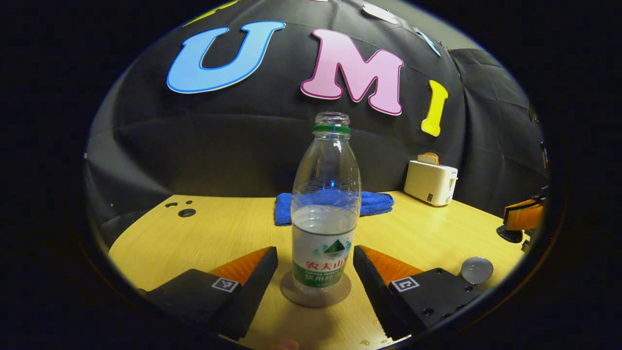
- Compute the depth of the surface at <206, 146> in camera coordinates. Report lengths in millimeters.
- Looks like 348 millimeters.
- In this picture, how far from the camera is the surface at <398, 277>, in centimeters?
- I'd estimate 7.6 centimeters.
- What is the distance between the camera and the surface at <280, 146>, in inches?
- Close to 16.0 inches.
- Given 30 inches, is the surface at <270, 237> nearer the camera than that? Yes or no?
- yes
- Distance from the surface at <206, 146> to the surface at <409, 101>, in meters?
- It comes to 0.702 meters.
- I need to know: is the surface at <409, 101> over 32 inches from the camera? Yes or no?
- no
